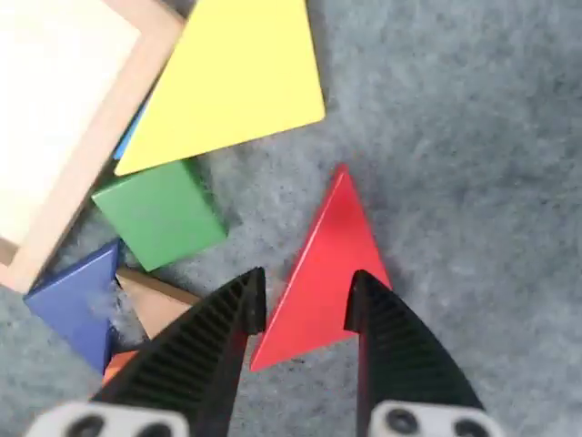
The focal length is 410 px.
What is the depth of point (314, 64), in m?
0.127
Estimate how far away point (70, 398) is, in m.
0.198
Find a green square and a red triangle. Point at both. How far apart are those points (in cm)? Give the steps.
Green square: at (158, 208), depth ≈ 15.0 cm
Red triangle: at (306, 322), depth ≈ 17.0 cm
Gap in the image plane ≈ 7.2 cm
Depth gap = 17.0 - 15.0 = 2.0 cm
Total distance = sqrt(gap in the image plane^2 + depth gap^2) = sqrt(7.2^2 + 2.0^2) = 7.5 cm
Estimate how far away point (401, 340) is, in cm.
9.7
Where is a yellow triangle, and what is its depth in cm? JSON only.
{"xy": [239, 82], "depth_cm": 12.9}
